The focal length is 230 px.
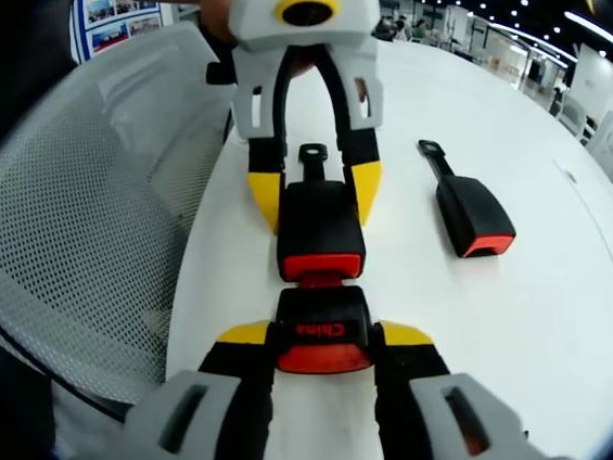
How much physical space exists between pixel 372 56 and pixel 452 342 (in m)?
0.186

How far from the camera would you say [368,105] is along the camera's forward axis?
0.126 m

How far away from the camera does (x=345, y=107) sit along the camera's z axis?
0.416ft

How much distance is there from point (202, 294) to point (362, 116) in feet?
0.510

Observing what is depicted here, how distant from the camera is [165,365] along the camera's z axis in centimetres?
12.0

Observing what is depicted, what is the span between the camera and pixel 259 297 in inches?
5.44

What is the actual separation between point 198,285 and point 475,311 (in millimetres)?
193

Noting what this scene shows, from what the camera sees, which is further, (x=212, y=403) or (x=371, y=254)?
(x=371, y=254)

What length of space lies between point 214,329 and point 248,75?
0.519 ft

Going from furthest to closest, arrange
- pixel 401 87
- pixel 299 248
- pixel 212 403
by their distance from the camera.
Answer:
pixel 401 87, pixel 299 248, pixel 212 403

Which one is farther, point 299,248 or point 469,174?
point 469,174

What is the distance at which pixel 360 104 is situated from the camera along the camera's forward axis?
123mm

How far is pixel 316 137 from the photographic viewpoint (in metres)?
0.243

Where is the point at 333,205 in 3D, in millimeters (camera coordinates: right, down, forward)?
(17, -15, 145)

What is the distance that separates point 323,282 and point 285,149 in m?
0.091

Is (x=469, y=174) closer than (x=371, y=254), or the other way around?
(x=371, y=254)

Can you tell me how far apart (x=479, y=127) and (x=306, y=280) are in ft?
1.242

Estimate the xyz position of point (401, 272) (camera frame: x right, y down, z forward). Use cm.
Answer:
(6.3, 2.9, 14.2)

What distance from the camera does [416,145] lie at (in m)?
0.231

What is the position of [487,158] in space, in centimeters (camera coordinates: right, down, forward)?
(23.5, -9.2, 22.0)

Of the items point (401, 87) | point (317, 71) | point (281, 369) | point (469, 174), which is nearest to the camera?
point (281, 369)

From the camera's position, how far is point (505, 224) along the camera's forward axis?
0.123 m

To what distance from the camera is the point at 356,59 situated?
109 millimetres
